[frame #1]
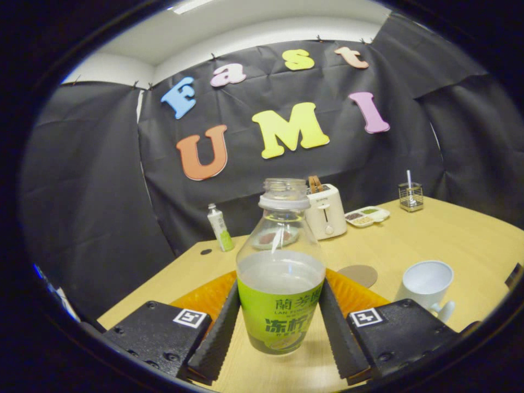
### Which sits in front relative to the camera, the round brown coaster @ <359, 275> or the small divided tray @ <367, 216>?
round brown coaster

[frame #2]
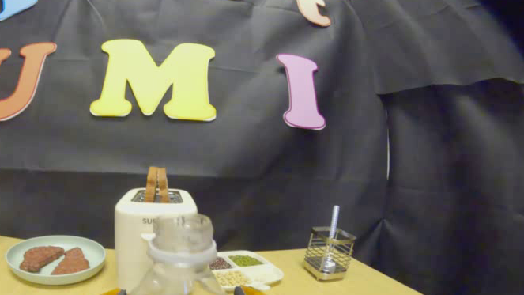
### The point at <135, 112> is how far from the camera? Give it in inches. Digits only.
23.3

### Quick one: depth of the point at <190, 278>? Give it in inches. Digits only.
3.6

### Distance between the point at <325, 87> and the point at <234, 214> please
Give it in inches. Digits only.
23.3

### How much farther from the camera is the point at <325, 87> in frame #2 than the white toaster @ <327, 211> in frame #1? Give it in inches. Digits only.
14.6

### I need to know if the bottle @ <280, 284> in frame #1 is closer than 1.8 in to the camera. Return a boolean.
False

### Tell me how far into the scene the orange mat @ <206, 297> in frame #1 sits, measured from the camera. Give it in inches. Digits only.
3.7

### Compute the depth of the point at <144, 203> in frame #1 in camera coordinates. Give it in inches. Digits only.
31.8

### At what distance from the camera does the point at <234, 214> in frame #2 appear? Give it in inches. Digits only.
25.9

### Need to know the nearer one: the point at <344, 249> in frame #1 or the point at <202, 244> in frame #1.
point at <344, 249> in frame #1

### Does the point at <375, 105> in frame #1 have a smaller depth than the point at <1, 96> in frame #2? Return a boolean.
False

